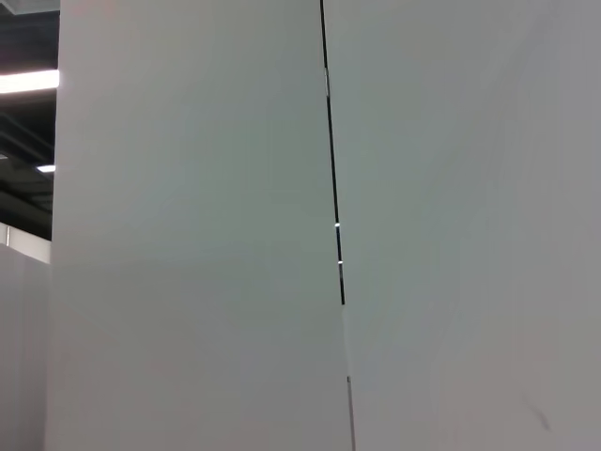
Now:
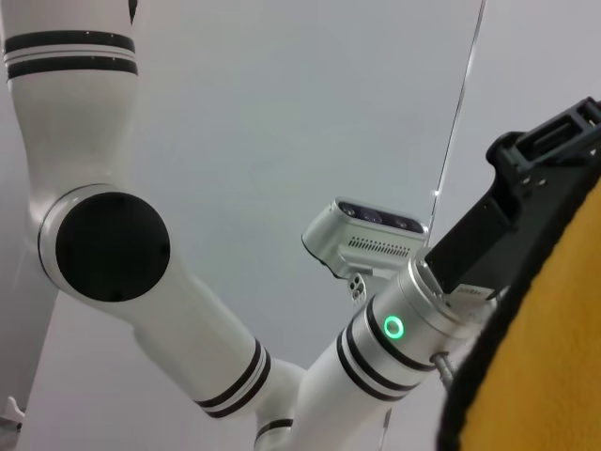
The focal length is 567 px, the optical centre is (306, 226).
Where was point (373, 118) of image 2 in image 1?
[276, 371]
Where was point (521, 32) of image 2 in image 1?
[380, 258]
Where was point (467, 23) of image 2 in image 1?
[332, 264]
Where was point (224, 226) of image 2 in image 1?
out of view
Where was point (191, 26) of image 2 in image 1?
[101, 336]
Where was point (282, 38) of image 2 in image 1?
[180, 322]
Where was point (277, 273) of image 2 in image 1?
out of view
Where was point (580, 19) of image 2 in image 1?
[426, 232]
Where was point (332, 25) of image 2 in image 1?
[220, 299]
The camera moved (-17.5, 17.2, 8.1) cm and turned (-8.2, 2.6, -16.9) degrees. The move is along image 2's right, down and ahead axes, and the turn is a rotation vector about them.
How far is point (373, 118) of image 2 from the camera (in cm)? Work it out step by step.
Match in image 1: (276, 371)
Lens distortion: small
With the camera's turn undone = (276, 371) rotated by (8.2, -2.6, 16.9) degrees = (223, 270)
Disparity in y = 270 - 118 = 152 px
Pixels from centre = 270 - 226 = 44 px
Depth = (focal length × move down - pixels from centre × move ahead) / disparity = (567 × 17.2 - 44 × 8.1) / 152 = (9752.4 - 356.4) / 152 = 9396 / 152 = 61.8 cm
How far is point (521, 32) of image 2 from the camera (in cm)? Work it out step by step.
Match in image 1: (380, 258)
Lens distortion: small
With the camera's turn undone = (380, 258) rotated by (8.2, -2.6, 16.9) degrees = (354, 194)
Disparity in x = 354 - 521 = -167 px
Pixels from centre = 354 - 306 = 48 px
Depth = (focal length × move right - pixels from centre × move ahead) / disparity = (567 × (-17.5) - 48 × 8.1) / (-167) = (-9922.5 - 388.8) / (-167) = -10311.3 / (-167) = 61.7 cm
